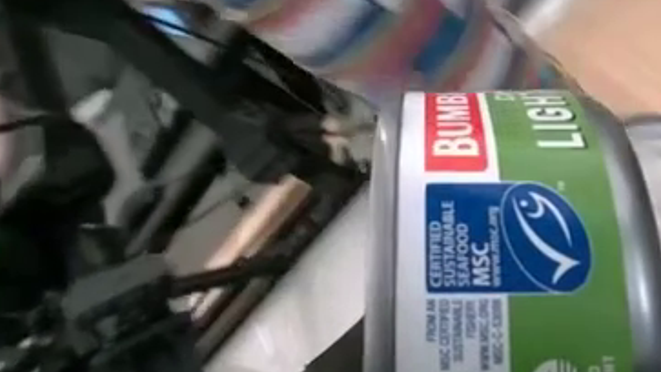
How much distance separates the camera from the spot at [97, 185]? Reply in plain English.
I'd estimate 18.2 inches.

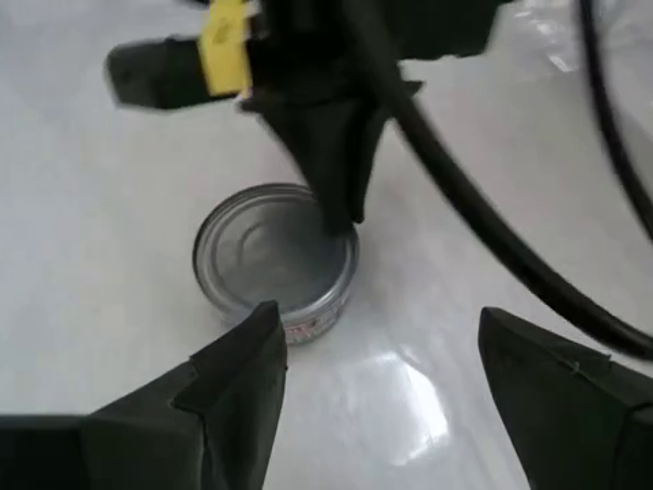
How much distance separates the camera from the spot at [385, 300]? Reply in plain English.
I'd estimate 10.0 inches.

